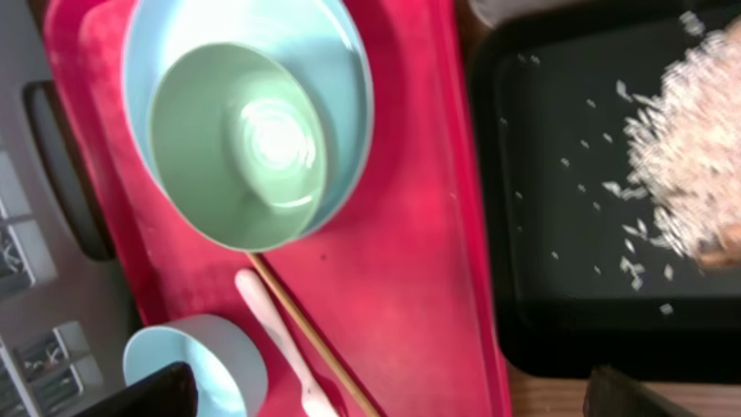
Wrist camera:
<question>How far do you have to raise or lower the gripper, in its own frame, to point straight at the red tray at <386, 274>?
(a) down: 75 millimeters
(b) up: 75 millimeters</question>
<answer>(a) down: 75 millimeters</answer>
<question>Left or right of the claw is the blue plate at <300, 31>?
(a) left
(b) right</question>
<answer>(a) left</answer>
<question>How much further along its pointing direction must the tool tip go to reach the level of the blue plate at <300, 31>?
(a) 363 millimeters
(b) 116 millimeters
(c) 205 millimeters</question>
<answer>(c) 205 millimeters</answer>
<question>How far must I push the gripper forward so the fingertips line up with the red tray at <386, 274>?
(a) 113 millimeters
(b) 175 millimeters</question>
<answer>(b) 175 millimeters</answer>
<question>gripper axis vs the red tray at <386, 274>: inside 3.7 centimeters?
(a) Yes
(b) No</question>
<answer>(b) No</answer>
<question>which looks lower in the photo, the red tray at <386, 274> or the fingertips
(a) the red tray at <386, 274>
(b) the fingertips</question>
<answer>(b) the fingertips</answer>
